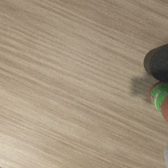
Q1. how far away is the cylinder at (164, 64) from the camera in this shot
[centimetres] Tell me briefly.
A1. The camera is 29.8 cm from the cylinder at (164, 64).

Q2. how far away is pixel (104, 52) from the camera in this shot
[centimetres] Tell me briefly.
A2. The camera is 36.7 cm from pixel (104, 52).

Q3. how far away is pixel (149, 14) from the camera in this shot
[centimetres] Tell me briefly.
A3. The camera is 34.4 cm from pixel (149, 14).

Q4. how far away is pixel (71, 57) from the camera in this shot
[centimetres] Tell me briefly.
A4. The camera is 37.7 cm from pixel (71, 57).

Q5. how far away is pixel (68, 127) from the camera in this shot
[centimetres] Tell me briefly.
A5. The camera is 40.3 cm from pixel (68, 127).

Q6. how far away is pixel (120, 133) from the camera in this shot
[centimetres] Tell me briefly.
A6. The camera is 38.9 cm from pixel (120, 133).

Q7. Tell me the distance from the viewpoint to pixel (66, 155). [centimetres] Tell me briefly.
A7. Estimated at 41.4 cm.

